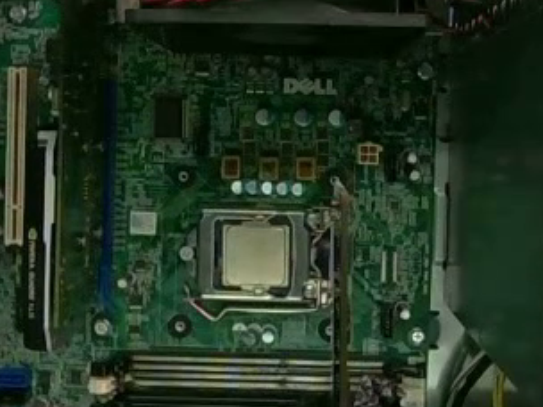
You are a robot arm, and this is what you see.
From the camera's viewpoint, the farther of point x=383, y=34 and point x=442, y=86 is point x=442, y=86.
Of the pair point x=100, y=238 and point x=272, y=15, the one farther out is point x=100, y=238.
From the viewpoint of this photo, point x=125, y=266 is 0.359 meters away.
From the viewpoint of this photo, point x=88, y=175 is 0.314 meters away.
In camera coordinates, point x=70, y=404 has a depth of 0.365 meters.
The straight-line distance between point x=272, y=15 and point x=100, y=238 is 0.172 meters.
